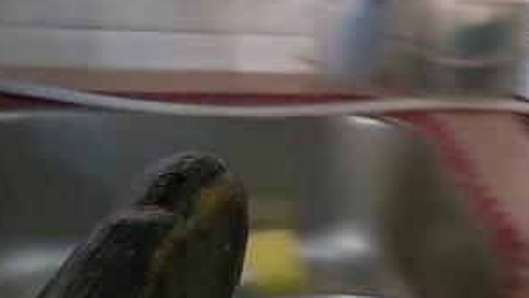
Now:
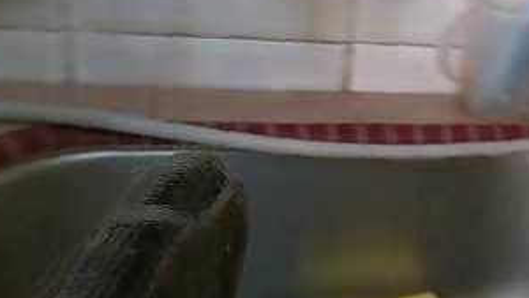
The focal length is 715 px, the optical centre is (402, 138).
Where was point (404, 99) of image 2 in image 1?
[273, 77]
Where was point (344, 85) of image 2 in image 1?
[227, 66]
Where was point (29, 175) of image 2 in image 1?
out of view
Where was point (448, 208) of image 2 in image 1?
[296, 159]
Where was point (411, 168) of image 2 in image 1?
[261, 126]
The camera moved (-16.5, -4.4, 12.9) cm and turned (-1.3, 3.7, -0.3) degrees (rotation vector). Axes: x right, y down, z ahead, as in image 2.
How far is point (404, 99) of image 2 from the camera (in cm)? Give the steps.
In image 1: (273, 77)
Lens distortion: small
With the camera's turn undone = (273, 77) rotated by (1.3, -3.7, 0.3) degrees = (225, 59)
Shift in x = 225 - 404 = -179 px
Pixels from centre = 225 - 402 = -177 px
Depth = (focal length * move right - pixels from centre * move ahead) / shift = (715 * (-16.5) - (-177) * 12.9) / (-179) = (-11797.5 - (-2283.3)) / (-179) = -9514.2 / (-179) = 53.2 cm
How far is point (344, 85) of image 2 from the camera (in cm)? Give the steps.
In image 1: (227, 66)
Lens distortion: small
With the camera's turn undone = (227, 66) rotated by (1.3, -3.7, 0.3) degrees = (177, 47)
Shift in x = 177 - 344 = -167 px
Pixels from centre = 177 - 402 = -225 px
Depth = (focal length * move right - pixels from centre * move ahead) / shift = (715 * (-16.5) - (-225) * 12.9) / (-167) = (-11797.5 - (-2902.5)) / (-167) = -8895 / (-167) = 53.3 cm
